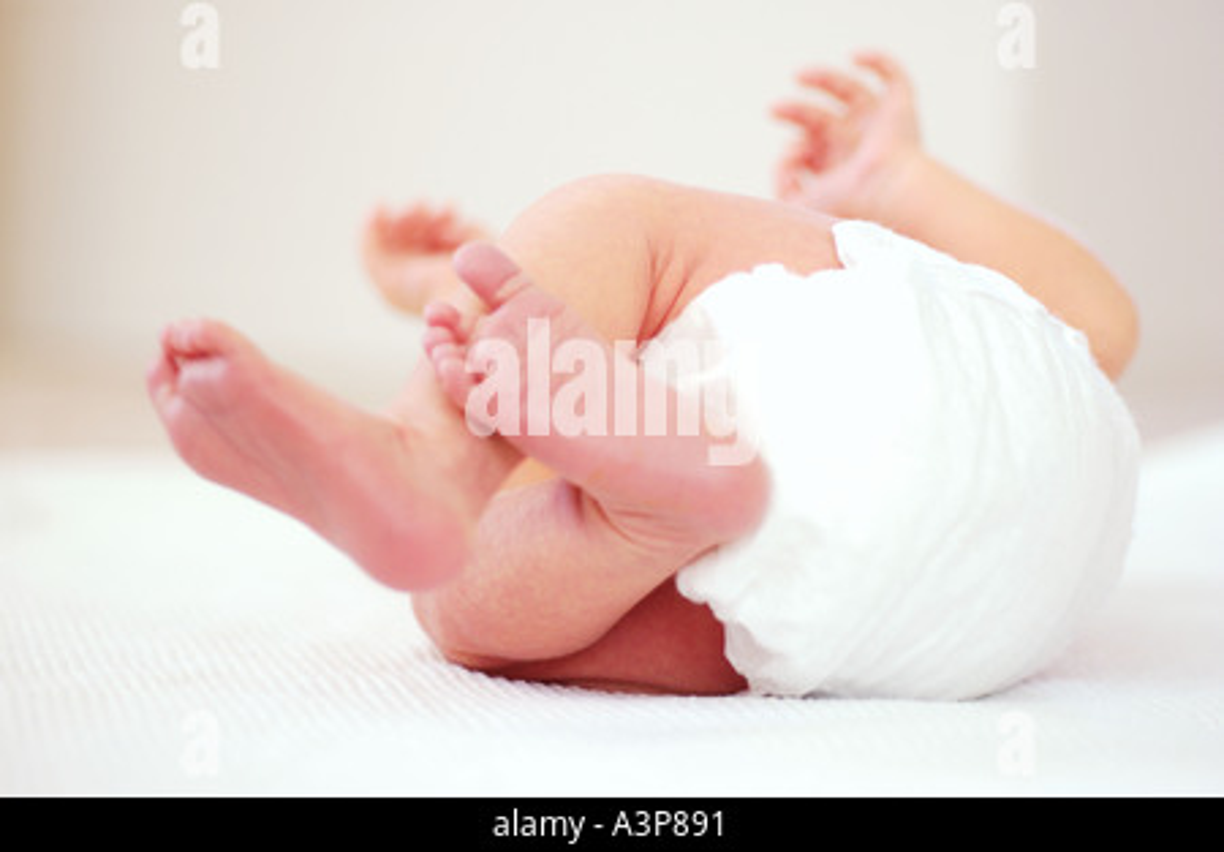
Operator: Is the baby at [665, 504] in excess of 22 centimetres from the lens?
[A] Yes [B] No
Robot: A
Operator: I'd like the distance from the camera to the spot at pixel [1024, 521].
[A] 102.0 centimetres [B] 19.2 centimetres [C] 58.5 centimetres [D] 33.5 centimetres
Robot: C
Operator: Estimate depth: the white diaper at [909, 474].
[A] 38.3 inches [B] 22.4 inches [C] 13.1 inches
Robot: B
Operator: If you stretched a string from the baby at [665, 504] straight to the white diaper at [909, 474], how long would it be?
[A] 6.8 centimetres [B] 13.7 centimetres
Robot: A
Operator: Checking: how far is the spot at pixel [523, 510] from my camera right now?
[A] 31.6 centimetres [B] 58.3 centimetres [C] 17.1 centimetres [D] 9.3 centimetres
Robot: B
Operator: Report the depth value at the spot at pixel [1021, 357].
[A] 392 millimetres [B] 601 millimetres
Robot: B
